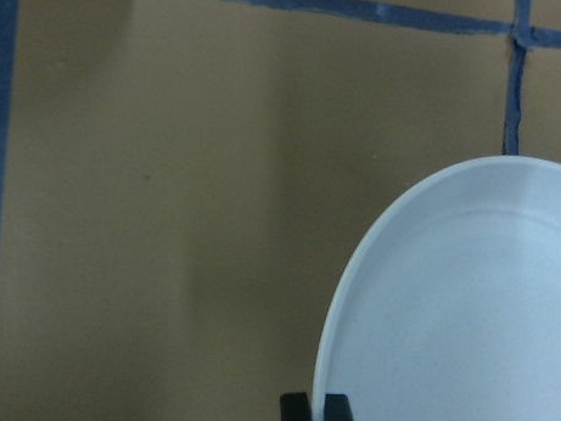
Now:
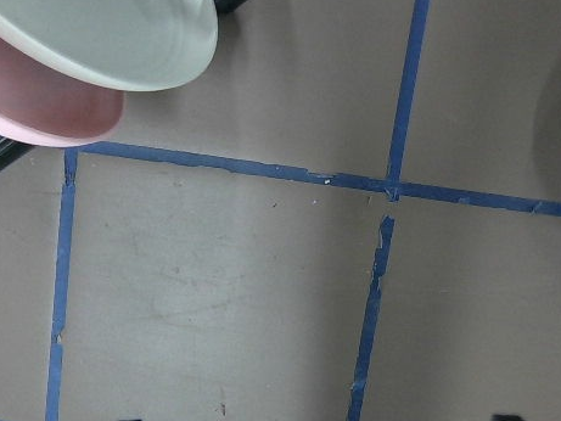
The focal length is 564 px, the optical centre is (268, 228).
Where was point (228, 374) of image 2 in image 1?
out of view
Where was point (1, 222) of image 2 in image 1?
out of view
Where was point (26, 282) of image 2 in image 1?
out of view
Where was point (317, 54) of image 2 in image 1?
out of view
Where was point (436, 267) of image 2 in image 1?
out of view
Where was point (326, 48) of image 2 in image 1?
out of view
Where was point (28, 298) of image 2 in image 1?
out of view
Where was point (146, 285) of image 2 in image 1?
out of view
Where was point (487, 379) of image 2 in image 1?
out of view
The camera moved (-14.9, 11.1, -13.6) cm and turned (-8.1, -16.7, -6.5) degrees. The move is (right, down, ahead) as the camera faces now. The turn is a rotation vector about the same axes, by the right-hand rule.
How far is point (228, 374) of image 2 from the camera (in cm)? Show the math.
Same point in image 1: out of view, so can't triangulate
Depth by eye ≈ 44.5 cm
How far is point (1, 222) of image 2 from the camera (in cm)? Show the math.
Same point in image 1: out of view, so can't triangulate
Depth by eye ≈ 43.3 cm
